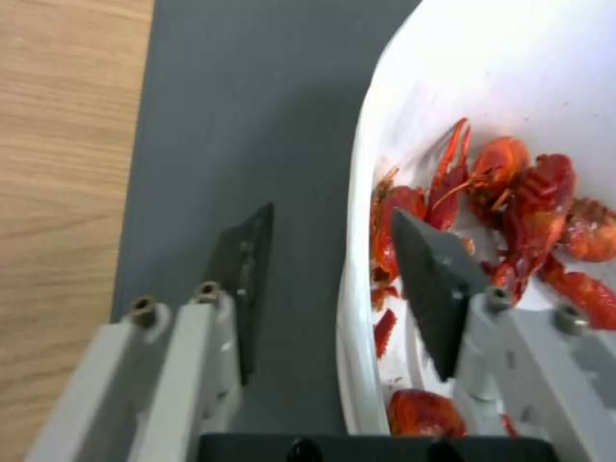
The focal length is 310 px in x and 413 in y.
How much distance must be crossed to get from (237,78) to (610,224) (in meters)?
0.233

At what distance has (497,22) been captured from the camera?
0.144 metres

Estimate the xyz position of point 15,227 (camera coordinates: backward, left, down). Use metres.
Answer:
(-0.153, 0.142, -0.002)

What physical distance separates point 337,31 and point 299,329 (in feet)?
0.524

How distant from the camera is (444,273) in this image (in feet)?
0.291

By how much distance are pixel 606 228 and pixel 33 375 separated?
0.302 m

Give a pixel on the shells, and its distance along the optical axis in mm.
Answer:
(513, 193), 171 mm

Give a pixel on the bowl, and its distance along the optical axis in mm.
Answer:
[513,77], 165 mm

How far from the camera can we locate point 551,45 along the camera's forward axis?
0.154 m

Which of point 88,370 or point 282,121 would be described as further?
point 282,121

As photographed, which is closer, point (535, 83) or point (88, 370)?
point (88, 370)

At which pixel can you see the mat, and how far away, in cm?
(257, 96), 19.8 cm

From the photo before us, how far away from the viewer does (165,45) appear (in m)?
0.196

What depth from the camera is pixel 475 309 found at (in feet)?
0.259

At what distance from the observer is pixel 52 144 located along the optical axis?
0.550ft

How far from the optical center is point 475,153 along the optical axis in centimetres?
18.8

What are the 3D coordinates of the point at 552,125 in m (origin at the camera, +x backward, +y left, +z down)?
(-0.173, -0.139, -0.045)

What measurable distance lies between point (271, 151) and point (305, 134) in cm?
2.4

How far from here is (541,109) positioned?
17.1 centimetres

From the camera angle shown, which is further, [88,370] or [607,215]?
[607,215]
